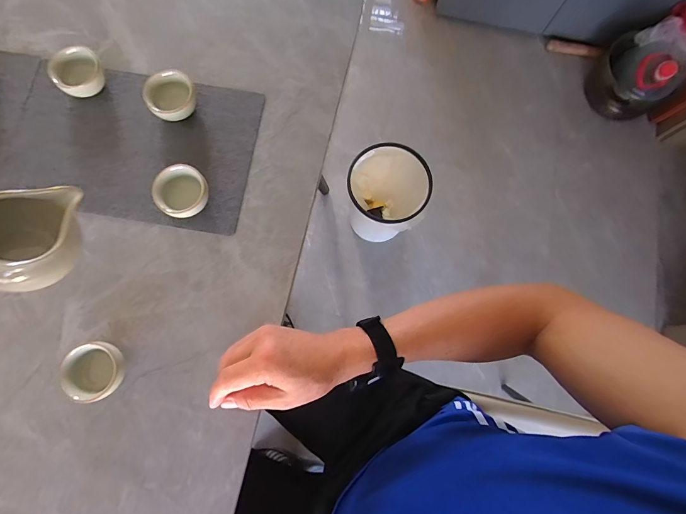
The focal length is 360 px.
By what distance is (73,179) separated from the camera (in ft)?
1.485

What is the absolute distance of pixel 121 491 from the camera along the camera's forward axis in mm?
384

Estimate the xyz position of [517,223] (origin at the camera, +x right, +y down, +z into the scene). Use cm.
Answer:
(63.7, -12.4, 132.4)

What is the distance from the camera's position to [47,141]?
459mm

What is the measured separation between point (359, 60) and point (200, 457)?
1343 millimetres

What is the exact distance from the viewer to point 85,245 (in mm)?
431

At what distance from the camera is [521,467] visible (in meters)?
0.284

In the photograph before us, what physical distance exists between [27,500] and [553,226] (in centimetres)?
154.8

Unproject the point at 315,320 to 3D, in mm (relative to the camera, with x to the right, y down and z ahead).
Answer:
(-88, 205, 1161)

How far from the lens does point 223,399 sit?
1.213ft

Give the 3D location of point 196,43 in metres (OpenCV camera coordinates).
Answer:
(-0.199, -0.290, 0.491)

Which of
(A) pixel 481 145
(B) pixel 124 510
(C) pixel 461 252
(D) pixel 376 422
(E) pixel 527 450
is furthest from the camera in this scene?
(A) pixel 481 145

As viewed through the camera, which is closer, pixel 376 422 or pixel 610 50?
pixel 376 422

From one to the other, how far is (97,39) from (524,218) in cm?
129.0

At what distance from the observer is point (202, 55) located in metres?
0.487

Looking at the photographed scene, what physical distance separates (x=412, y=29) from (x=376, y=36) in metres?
0.240

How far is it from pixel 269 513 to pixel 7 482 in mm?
318

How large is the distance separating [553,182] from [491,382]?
77.3cm

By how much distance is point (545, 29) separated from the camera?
1.306 metres

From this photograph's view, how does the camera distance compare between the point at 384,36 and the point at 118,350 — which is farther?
the point at 384,36

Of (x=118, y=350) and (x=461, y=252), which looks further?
(x=461, y=252)

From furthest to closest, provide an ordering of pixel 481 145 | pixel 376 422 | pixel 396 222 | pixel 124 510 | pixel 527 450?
1. pixel 481 145
2. pixel 396 222
3. pixel 376 422
4. pixel 124 510
5. pixel 527 450

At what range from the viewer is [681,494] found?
0.197 metres
